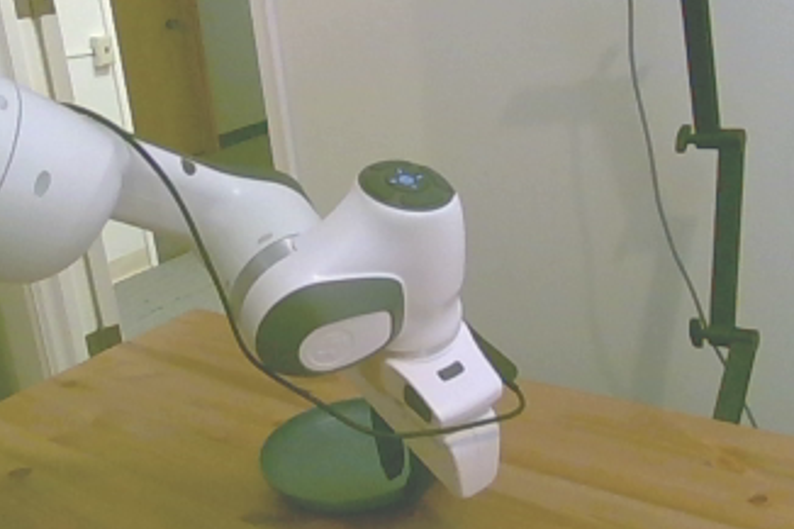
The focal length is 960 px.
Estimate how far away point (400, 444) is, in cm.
87.5
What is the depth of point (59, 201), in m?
0.500
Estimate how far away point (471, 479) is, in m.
0.734
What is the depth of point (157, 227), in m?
0.690
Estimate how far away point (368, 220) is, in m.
0.652
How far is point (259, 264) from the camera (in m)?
0.664
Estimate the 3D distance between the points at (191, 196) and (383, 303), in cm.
15.9
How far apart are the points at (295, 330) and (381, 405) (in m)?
0.212
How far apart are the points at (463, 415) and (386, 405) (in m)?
0.115
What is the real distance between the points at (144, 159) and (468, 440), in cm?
31.7
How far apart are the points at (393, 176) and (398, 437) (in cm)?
30.2
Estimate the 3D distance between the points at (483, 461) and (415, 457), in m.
0.093
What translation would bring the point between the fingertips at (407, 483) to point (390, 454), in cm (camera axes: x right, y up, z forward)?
-1.6, 2.8, -0.6
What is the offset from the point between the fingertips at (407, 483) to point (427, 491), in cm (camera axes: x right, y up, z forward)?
1.5, 0.3, -3.2
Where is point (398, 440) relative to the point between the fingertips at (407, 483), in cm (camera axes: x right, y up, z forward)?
-1.0, 4.3, -1.1
